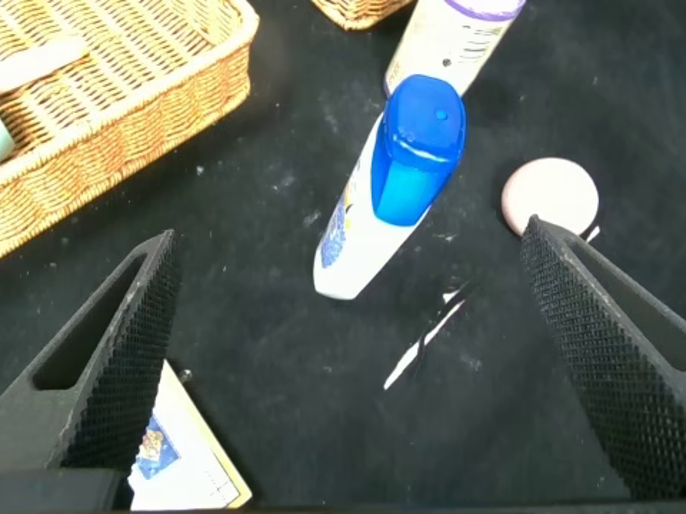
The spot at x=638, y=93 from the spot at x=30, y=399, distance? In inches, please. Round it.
22 inches.
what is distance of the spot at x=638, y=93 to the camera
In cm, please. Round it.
47 centimeters.
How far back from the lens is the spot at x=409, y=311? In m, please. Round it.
0.33 meters.
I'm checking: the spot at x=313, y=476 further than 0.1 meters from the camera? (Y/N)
Y.
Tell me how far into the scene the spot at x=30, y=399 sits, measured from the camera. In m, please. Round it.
0.07 meters.
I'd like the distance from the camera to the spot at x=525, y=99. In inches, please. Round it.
17 inches.
